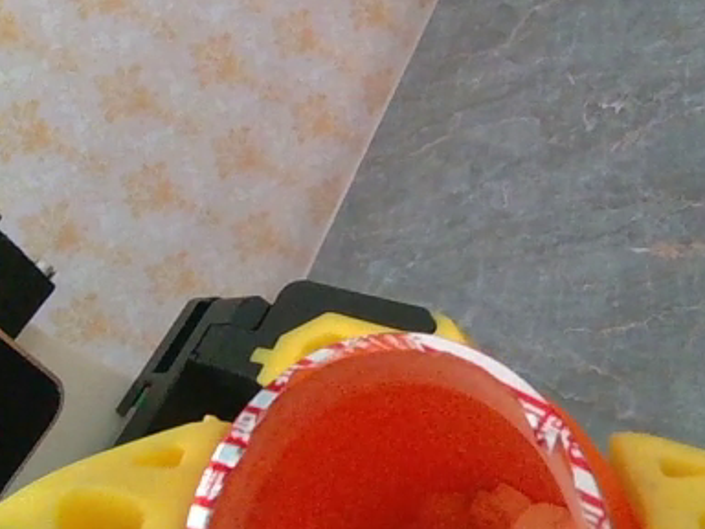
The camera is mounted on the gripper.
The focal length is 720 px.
1. Depth comparison between the point at (669, 171) and the point at (76, 259): which is farther?
the point at (76, 259)
2. Camera-to-point at (245, 158) range? A rough figure will do. Write numbers in words.
seventy-seven centimetres
3. I wonder if the point at (513, 96) is further away from the camera than the point at (182, 289). Write 1 for yes and 0 for no.
0
4. So which is further, the point at (179, 225) or the point at (546, 230)?
the point at (179, 225)
